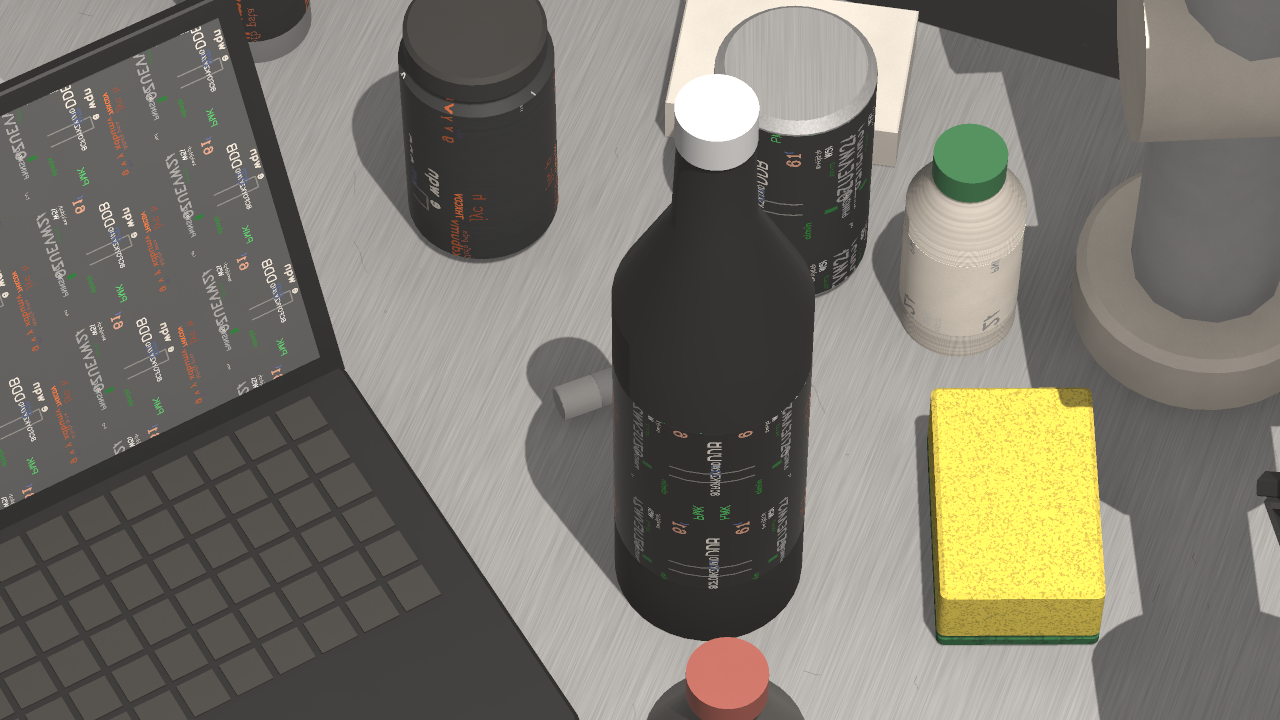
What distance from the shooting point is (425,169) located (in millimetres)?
1936

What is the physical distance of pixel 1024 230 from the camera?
191.1 centimetres

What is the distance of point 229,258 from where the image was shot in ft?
6.182

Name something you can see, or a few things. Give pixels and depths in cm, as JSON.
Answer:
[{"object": "sponge", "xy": [1015, 516], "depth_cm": 186.2}, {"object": "jar", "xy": [479, 124], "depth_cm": 189.6}]

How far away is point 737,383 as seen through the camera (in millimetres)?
1724

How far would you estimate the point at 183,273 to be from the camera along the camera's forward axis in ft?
6.158

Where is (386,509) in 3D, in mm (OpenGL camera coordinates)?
(-103, -61, -1896)

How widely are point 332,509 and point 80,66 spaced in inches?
8.42

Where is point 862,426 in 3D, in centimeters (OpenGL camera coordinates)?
(9.2, -2.7, -193.2)

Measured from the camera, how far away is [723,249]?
5.548ft

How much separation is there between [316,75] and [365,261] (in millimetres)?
103

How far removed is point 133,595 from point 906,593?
1.018 ft

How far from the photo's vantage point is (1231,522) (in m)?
1.905

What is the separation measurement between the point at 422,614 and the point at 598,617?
7.1 cm

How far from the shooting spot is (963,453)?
1.879 metres
